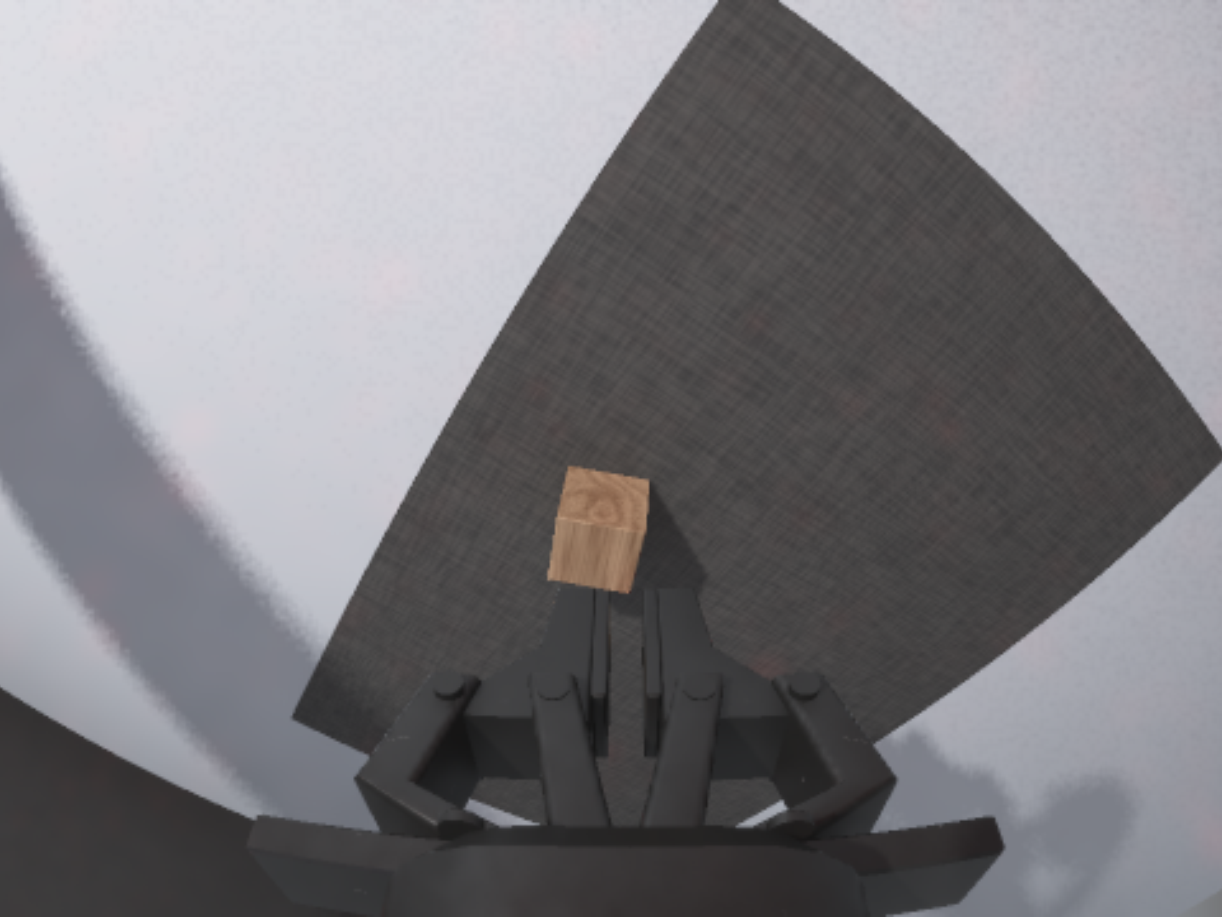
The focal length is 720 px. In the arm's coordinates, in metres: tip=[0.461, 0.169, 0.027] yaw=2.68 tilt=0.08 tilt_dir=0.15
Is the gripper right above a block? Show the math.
Block: at (599, 531)
Where the gripper would land: (653, 321)
Gap right in the image ≈ -0.015 m
Gap up in the image ≈ -0.062 m
Image right, in the arm's axes = (cos(yaw), sin(yaw)) = (cos(2.68), sin(2.68)) = (-0.895, 0.445)
Image up, in the arm's axes = (-sin(yaw), cos(yaw)) = (-0.445, -0.895)
Move = gap right × image right + gap up × image up = -0.015 × (-0.895, 0.445) + (-0.062) × (-0.445, -0.895) = (0.041, 0.049) m
Goal = tip + move = (0.461, 0.169) + (0.041, 0.049) = (0.502, 0.218) m
Distance to move = √(0.041² + 0.049²) = 0.064 m
Lined up (within 0.02 m)? 0.064 ≥ 0.02, so no
